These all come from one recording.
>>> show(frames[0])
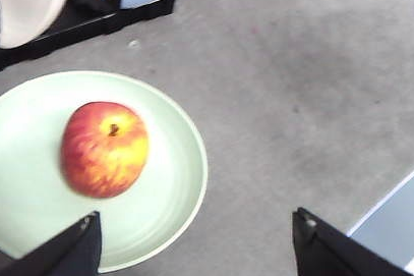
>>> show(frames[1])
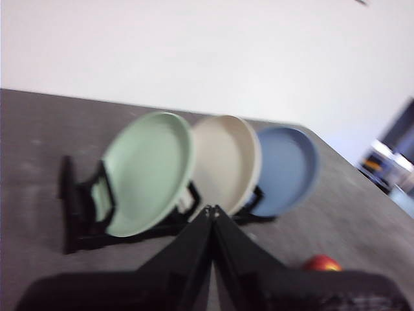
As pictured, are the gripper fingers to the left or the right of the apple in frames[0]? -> right
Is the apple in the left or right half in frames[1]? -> right
